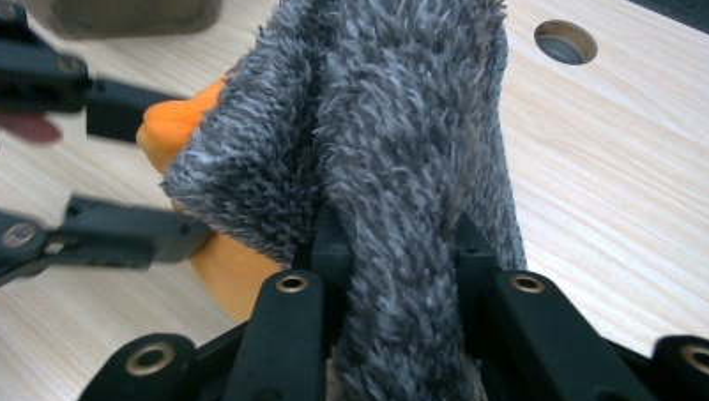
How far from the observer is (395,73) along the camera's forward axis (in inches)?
3.04

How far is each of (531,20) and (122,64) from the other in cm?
31.3

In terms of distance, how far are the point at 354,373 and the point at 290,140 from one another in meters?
0.051

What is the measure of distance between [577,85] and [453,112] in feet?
0.849

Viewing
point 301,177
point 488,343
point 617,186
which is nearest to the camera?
point 488,343

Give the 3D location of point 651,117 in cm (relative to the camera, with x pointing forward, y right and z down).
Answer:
(27.3, 21.2, -5.9)

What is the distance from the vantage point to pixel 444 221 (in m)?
0.076

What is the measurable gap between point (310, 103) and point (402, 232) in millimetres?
37

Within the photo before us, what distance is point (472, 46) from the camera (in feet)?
0.255

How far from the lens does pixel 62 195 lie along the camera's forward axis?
8.64 inches

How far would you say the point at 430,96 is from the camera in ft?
0.251

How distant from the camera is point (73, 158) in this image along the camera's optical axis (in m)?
0.231

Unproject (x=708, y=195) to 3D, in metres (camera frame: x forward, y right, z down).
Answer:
(0.247, 0.227, -0.003)

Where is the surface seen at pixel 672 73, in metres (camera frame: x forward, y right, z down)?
(0.294, 0.245, -0.098)

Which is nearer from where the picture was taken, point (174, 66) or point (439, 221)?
point (439, 221)

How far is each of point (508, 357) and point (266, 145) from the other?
0.204 feet

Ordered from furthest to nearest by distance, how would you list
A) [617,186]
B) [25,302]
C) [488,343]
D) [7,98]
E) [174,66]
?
[174,66] > [617,186] > [25,302] > [7,98] > [488,343]

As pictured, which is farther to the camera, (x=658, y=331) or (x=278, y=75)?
(x=658, y=331)

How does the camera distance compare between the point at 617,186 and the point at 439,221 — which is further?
the point at 617,186

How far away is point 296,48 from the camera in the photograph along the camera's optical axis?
0.278 feet

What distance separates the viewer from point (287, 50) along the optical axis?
85 mm

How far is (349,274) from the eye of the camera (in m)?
0.076

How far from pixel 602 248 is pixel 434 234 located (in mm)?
201
